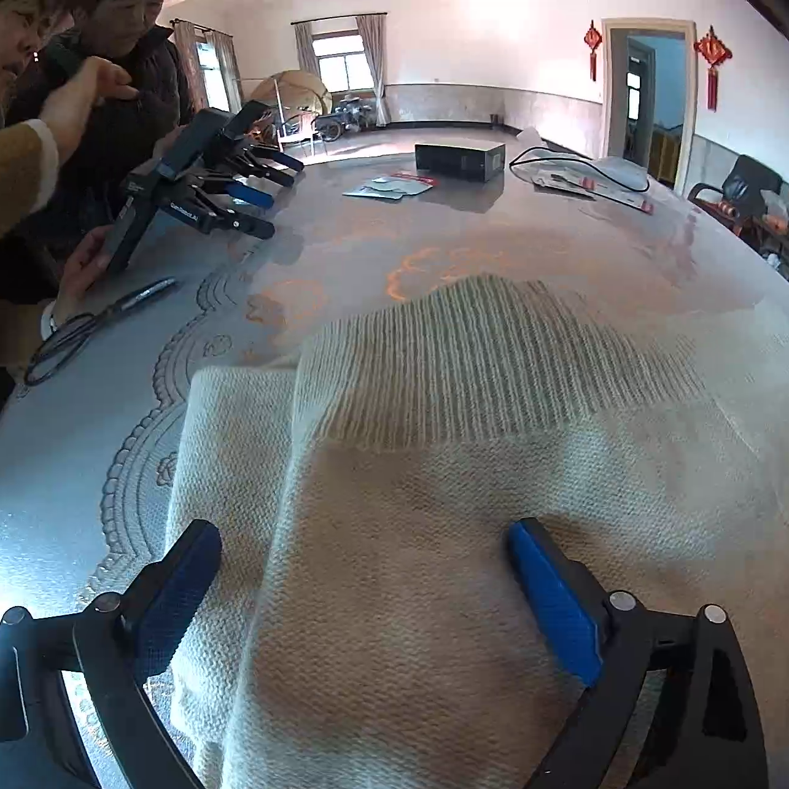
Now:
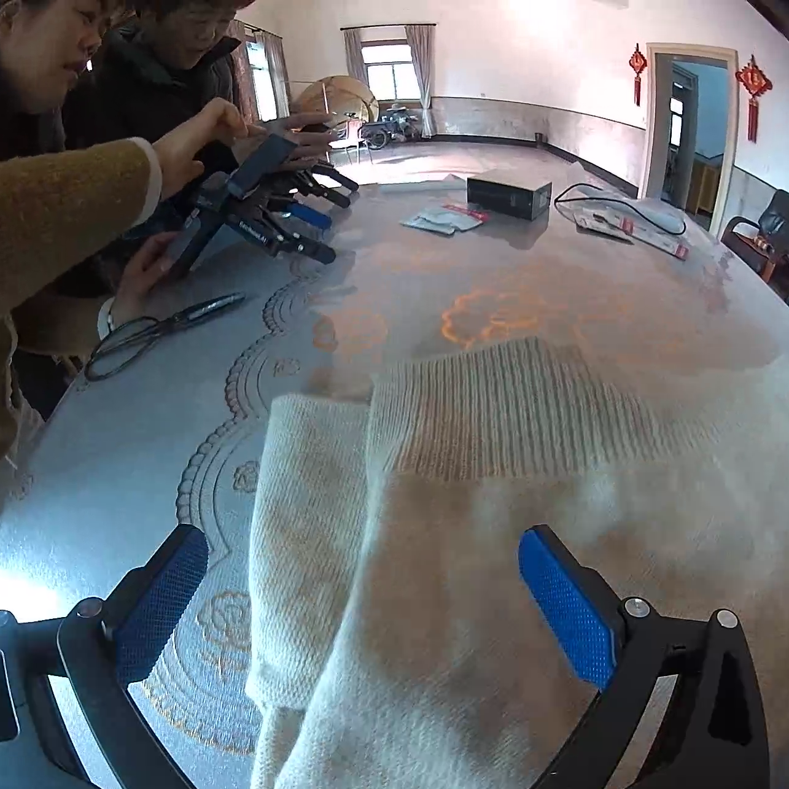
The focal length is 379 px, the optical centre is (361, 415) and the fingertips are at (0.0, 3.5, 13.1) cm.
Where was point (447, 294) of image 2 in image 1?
[394, 258]
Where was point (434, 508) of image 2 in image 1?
[369, 483]
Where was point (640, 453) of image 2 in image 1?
[631, 399]
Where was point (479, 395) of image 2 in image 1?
[426, 344]
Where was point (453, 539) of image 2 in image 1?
[393, 522]
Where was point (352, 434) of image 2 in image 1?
[277, 406]
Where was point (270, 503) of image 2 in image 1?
[184, 494]
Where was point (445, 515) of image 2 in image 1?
[383, 492]
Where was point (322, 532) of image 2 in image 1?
[244, 524]
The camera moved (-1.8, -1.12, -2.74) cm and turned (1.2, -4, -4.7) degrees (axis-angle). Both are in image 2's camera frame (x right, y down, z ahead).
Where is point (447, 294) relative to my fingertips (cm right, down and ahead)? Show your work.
Match in image 1: (394, 258)
Lens distortion: too large to triangulate
Estimated depth: about 28.6 cm
Right of the camera: about 6.9 cm
Down from the camera: about -9.7 cm
From the fingertips = (right, down, depth) - fingertips = (6.9, -9.7, 28.6) - (0.0, 3.5, 13.1) = (6.9, -13.2, 15.5) cm
Would closing now pinch that exact spot? no
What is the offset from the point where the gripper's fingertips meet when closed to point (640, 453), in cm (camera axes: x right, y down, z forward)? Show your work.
Match in image 1: (631, 399)
Lens distortion: too large to triangulate
Estimated depth: about 15.6 cm
Right of the camera: about 14.5 cm
Down from the camera: about 1.9 cm
From the fingertips = (right, down, depth) - fingertips = (14.5, 1.9, 15.6) - (0.0, 3.5, 13.1) = (14.5, -1.6, 2.5) cm
Would closing now pinch that exact spot? no
